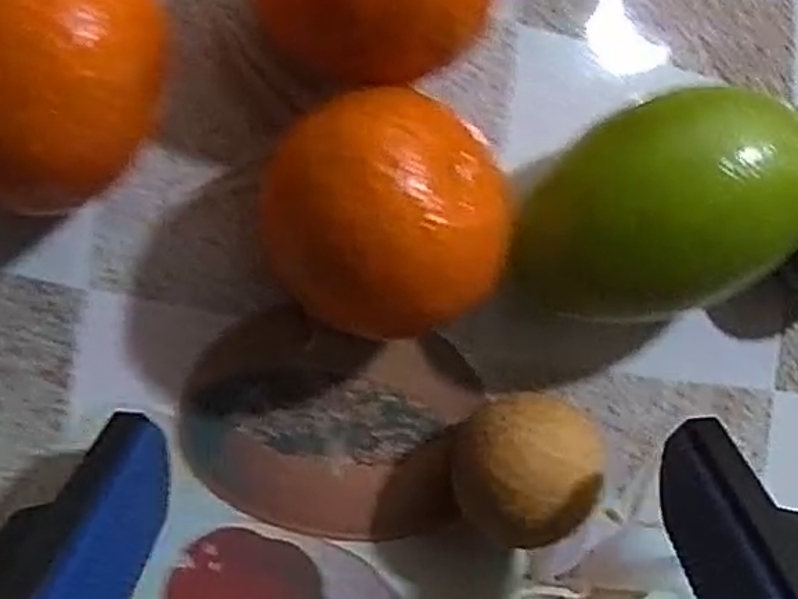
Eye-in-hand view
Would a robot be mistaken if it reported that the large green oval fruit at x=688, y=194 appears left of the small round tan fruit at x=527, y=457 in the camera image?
Yes.
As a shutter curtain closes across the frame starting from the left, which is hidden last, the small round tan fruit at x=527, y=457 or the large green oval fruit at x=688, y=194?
The large green oval fruit.
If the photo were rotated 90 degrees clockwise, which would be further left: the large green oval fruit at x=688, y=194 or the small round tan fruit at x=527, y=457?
The small round tan fruit.
